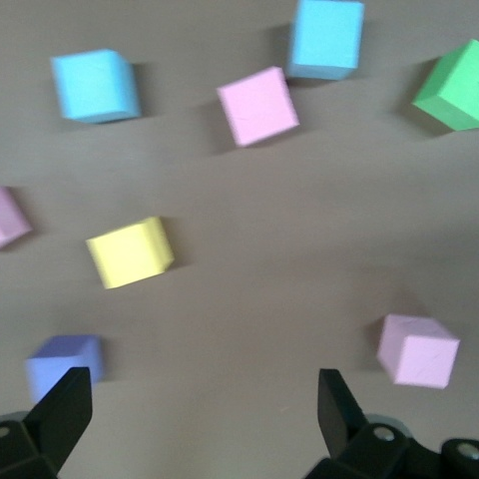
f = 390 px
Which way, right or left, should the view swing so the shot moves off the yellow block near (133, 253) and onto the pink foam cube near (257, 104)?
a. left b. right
b.
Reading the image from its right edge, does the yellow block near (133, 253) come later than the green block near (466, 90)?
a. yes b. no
a.
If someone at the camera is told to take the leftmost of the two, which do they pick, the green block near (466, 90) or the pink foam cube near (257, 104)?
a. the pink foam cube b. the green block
a.
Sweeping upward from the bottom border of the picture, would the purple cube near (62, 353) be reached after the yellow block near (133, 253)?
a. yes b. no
b.
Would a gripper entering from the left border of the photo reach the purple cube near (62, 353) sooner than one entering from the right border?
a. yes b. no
a.
